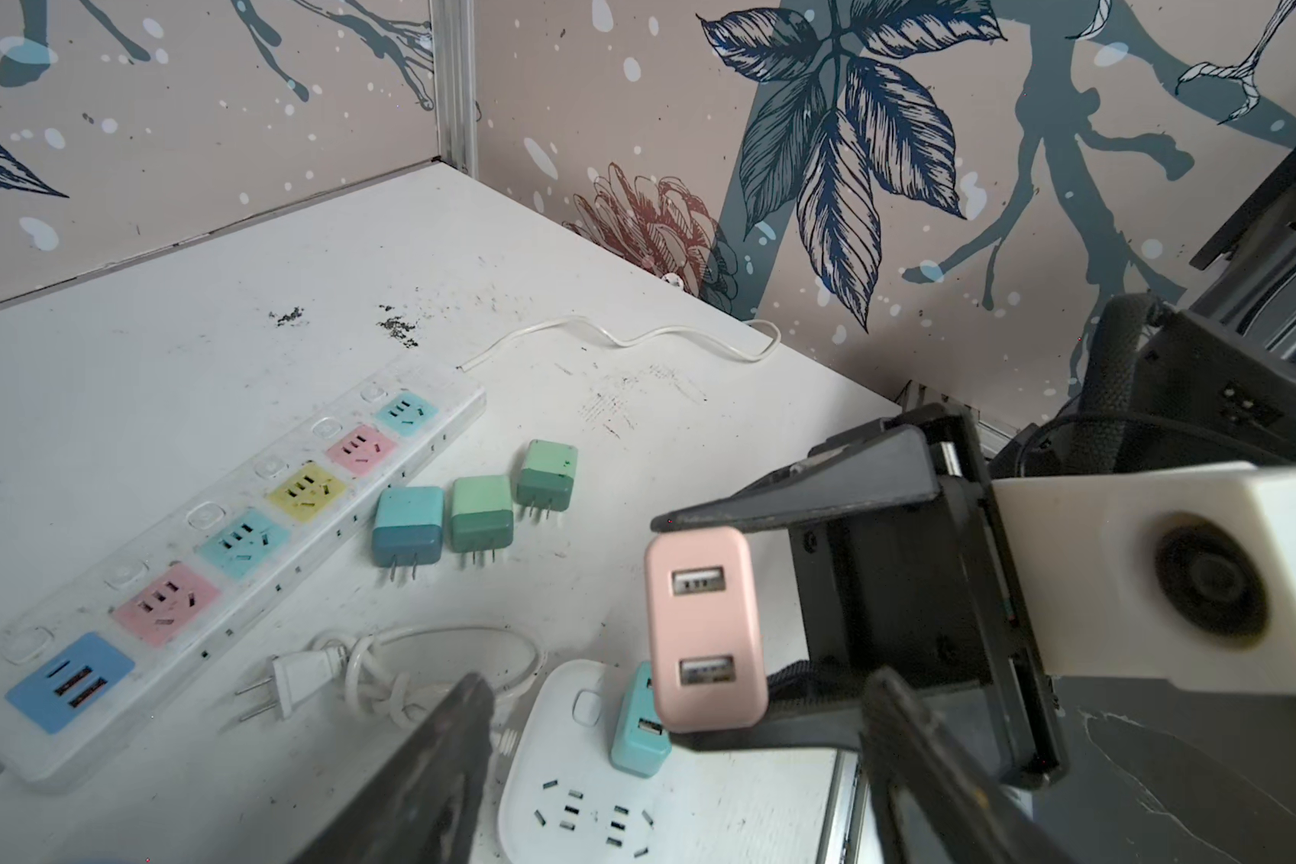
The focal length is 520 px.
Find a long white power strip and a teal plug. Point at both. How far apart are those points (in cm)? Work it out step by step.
Long white power strip: at (69, 680), depth ≈ 25.0 cm
Teal plug: at (640, 743), depth ≈ 25.3 cm
Offset in the image plane ≈ 27.9 cm
Depth offset = 25.3 - 25.0 = 0.3 cm
Distance = sqrt(offset in the image plane^2 + depth offset^2) = sqrt(27.9^2 + 0.3^2) = 27.9 cm
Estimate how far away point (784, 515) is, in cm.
13.5
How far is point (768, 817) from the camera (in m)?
0.309
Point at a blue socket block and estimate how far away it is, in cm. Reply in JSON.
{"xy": [253, 536], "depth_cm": 31.4}
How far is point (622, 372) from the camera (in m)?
0.539
